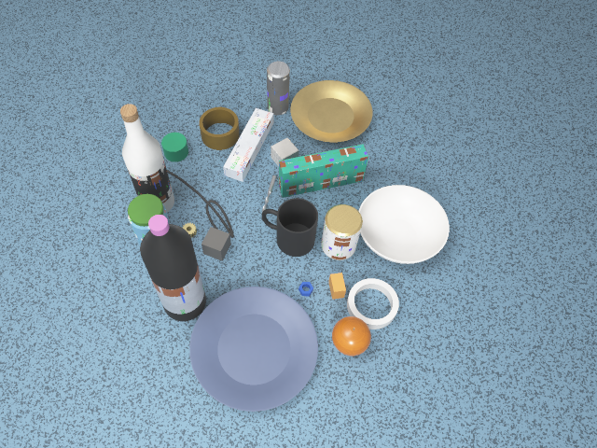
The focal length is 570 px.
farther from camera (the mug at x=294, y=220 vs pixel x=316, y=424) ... The mug at x=294, y=220.
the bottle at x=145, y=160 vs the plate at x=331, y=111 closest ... The bottle.
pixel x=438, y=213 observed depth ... 4.0 feet.
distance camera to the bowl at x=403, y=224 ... 4.1 feet.
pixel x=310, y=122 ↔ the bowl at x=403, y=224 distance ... 1.1 feet.
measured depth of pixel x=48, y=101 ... 4.6 feet.
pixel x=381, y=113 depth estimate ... 4.6 feet.
